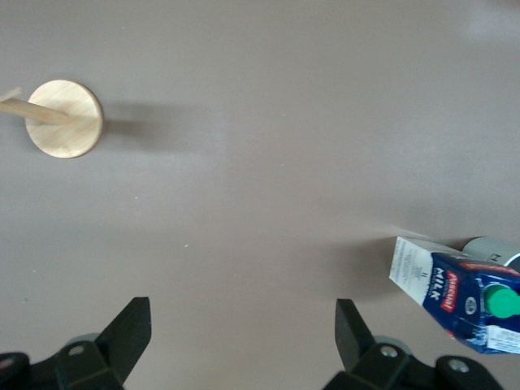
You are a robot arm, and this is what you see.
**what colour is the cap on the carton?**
the cap is green.

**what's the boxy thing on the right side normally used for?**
holding a drink

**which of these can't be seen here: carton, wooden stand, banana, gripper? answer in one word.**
banana

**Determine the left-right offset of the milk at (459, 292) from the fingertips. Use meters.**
Right 0.226 meters

